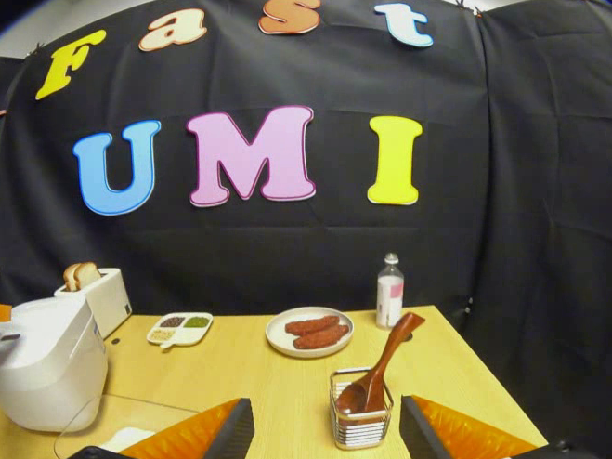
the spot at pixel (186,285) vs the spot at pixel (266,432) farther = the spot at pixel (186,285)
depth reading for the spot at pixel (234,349) = 0.606 metres
depth to the spot at pixel (466,120) = 0.889 metres
the spot at pixel (297,281) depth value = 0.887 metres
direct distance the spot at pixel (267,223)–the spot at pixel (201,248) = 0.215 metres
the spot at pixel (267,223) distance from lens = 0.860 metres
lens-to-spot at pixel (201,248) distance = 0.850 metres
